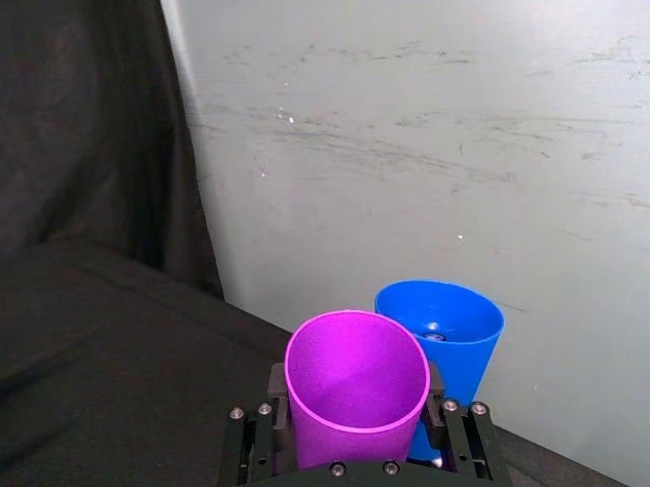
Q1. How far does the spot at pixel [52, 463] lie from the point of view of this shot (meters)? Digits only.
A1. 0.324

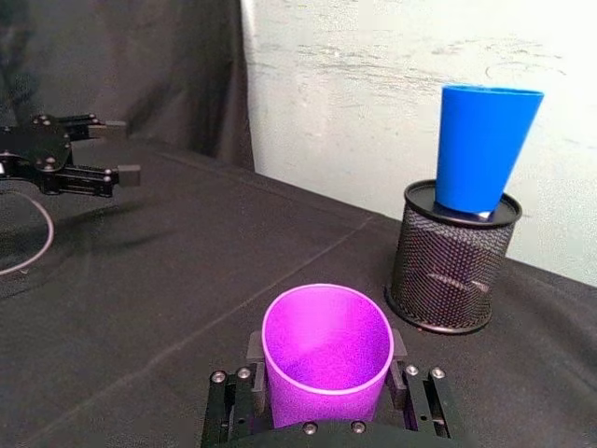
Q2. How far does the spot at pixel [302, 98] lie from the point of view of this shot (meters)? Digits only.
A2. 0.856

